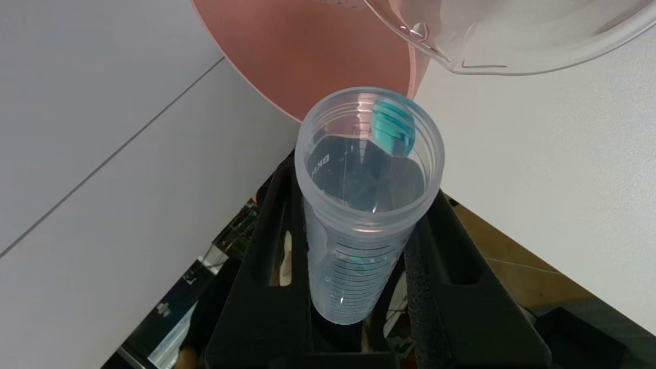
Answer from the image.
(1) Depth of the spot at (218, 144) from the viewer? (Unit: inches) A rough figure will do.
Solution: I'd estimate 20in.
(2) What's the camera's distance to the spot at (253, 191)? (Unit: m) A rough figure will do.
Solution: It's 0.73m away.
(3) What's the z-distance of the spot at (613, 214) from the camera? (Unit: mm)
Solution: Its depth is about 262mm.
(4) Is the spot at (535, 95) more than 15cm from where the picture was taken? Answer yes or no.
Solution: yes
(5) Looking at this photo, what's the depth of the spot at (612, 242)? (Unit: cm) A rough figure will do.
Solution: That's 28cm.
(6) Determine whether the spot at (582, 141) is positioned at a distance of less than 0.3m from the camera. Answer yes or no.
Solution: yes
